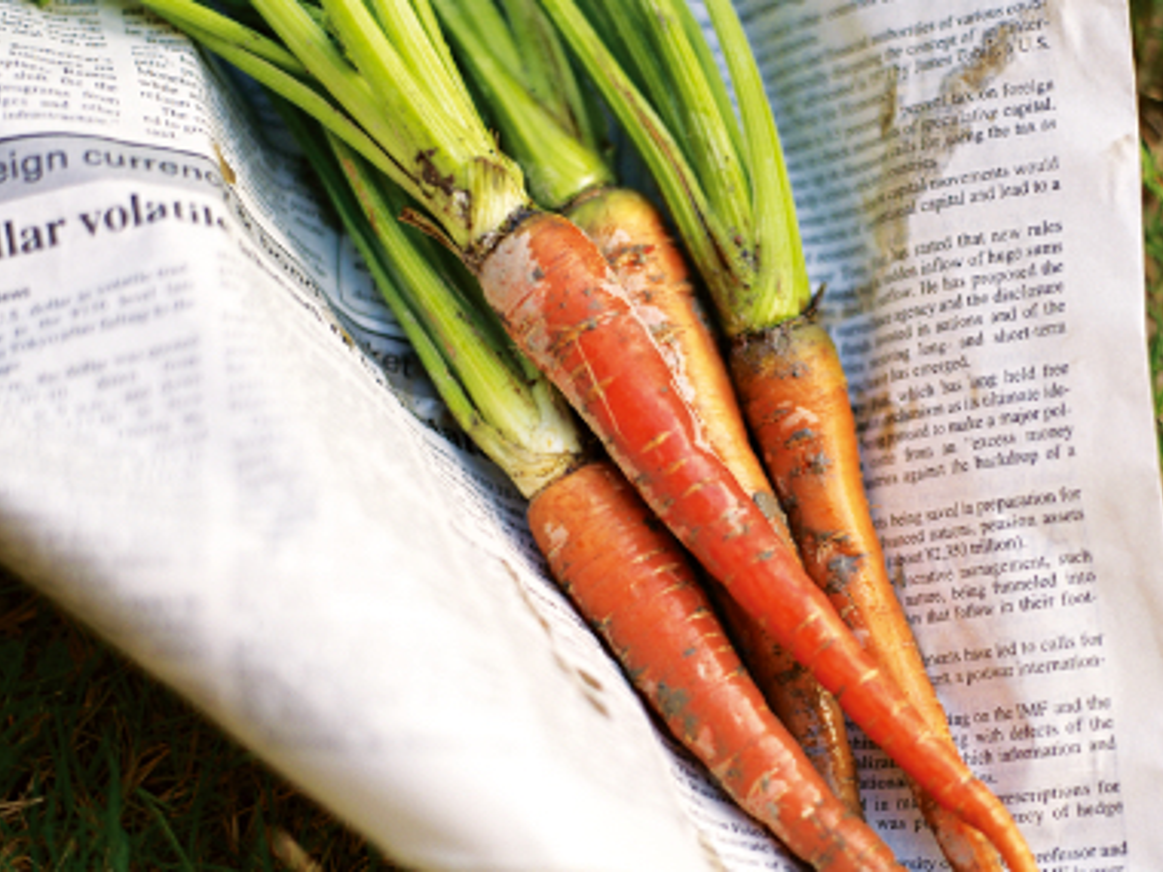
Farther one, pixel x=292, y=555 or the carrot near x=726, y=432?
(A) pixel x=292, y=555 (B) the carrot near x=726, y=432
Answer: (B) the carrot near x=726, y=432
Please tell me the depth of pixel x=861, y=494 as seen from the camera.
(A) 15.3 cm (B) 23.5 cm
Answer: (B) 23.5 cm
Work out how far pixel x=586, y=494 is from the camera's viewpoint.
(A) 41.5 cm (B) 22.7 cm (C) 76.0 cm
Answer: (B) 22.7 cm
Camera-to-pixel x=1112, y=301 range?
(A) 10.6 cm (B) 22.7 cm
Answer: (B) 22.7 cm
